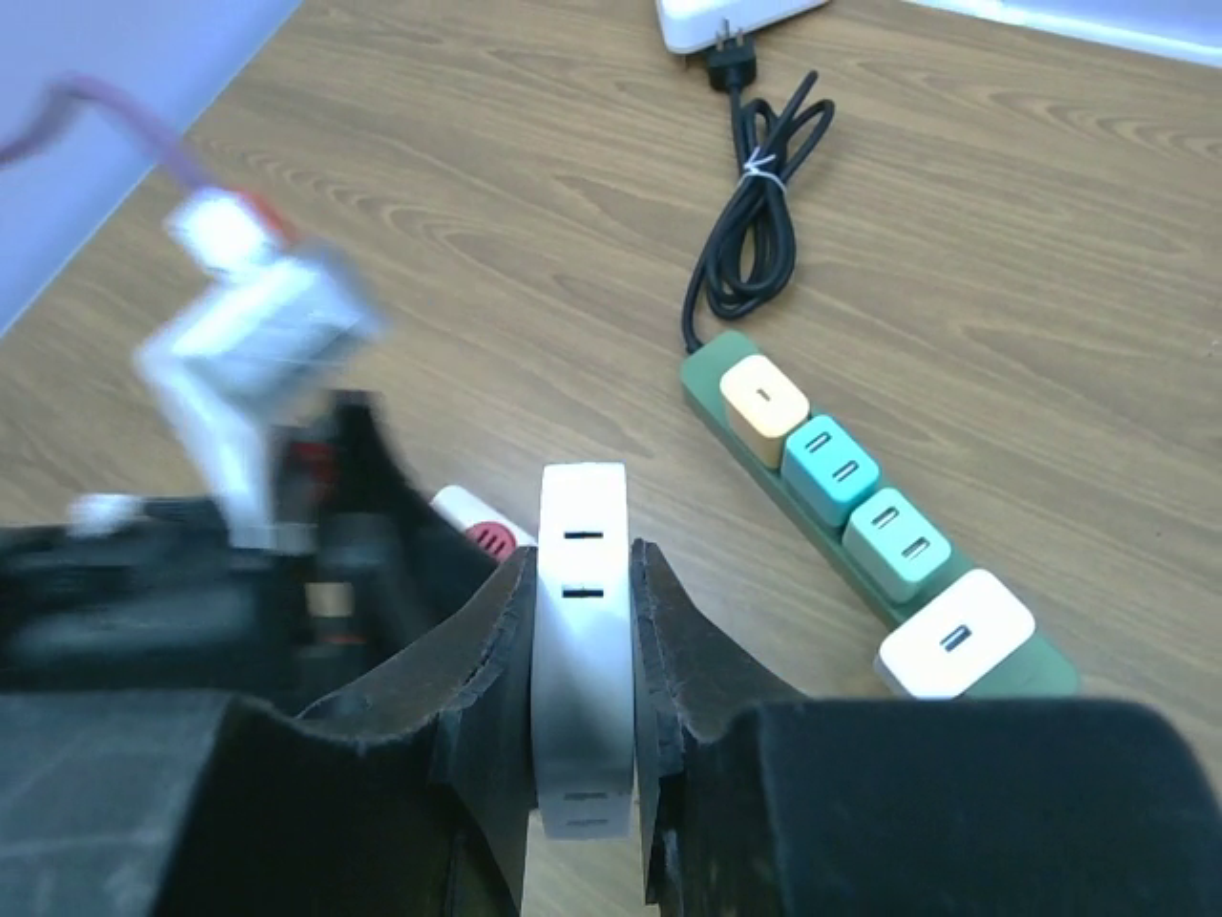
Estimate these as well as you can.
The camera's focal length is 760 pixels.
The span of the white plug at pixel (978, 621) along its longest direction is 5.9 cm.
The green power strip at pixel (1037, 669) sits 32.8 cm from the camera.
The estimated width of the black plug at pixel (732, 62) is 3.3 cm.
